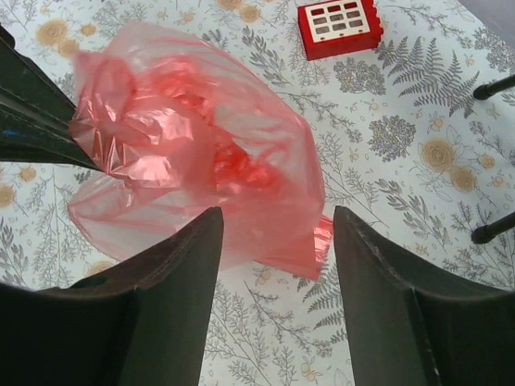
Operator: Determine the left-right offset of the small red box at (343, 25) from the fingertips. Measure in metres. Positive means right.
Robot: 0.079
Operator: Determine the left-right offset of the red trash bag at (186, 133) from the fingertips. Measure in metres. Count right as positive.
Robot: -0.039
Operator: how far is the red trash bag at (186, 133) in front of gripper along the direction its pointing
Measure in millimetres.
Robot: 29
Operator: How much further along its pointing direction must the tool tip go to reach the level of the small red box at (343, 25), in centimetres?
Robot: 35.5
